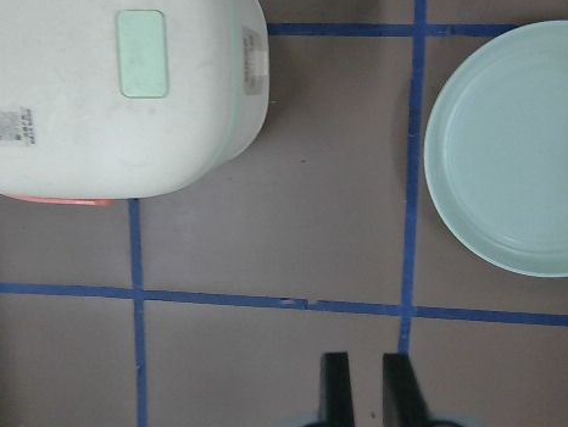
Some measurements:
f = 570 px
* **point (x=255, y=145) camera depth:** 49.3 centimetres.
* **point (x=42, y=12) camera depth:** 30.3 centimetres.
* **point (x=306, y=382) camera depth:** 53.5 centimetres.
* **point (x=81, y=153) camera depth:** 31.8 centimetres.
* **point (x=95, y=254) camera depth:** 54.1 centimetres.
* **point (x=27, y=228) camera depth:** 54.7 centimetres.
